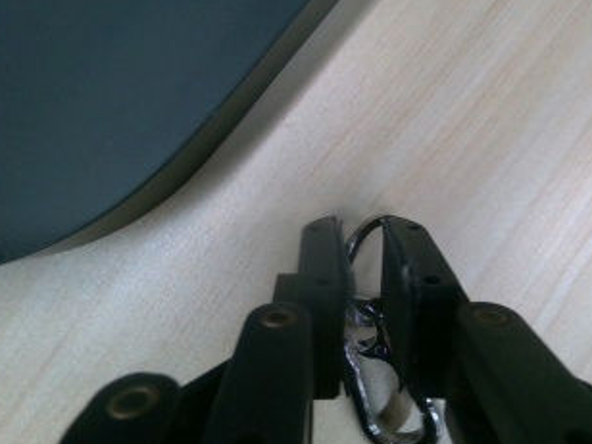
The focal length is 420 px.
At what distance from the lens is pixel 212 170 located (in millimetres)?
115

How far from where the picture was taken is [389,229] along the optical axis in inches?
3.59

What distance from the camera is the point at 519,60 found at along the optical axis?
120 mm

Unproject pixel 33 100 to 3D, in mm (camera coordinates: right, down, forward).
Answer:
(-68, -31, 112)

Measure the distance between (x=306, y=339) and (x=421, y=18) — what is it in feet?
0.329

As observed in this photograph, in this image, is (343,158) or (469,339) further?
(343,158)

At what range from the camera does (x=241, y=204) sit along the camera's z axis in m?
0.116

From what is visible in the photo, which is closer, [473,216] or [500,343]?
[500,343]

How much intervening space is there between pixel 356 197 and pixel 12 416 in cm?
10.9

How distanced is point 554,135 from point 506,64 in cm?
2.6

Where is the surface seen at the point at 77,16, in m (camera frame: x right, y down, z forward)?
(-0.056, -0.053, 0.112)

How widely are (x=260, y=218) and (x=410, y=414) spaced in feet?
0.211

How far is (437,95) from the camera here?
0.119 metres

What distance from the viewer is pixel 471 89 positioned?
0.392 ft

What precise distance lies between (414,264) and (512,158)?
6.7cm

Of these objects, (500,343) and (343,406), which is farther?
(343,406)

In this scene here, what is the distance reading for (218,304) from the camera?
11.6 centimetres

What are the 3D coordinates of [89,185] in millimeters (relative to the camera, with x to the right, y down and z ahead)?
(-55, -10, 114)

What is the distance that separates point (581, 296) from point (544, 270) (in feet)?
0.050

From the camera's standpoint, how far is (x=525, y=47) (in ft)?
0.394

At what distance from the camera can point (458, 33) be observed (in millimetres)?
119
